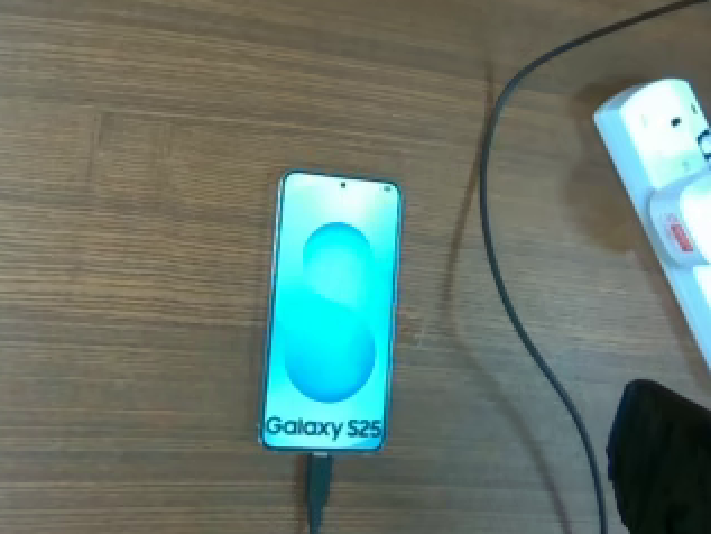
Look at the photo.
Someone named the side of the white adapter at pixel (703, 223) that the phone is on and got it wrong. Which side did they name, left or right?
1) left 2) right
2)

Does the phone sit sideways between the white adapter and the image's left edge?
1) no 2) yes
2)

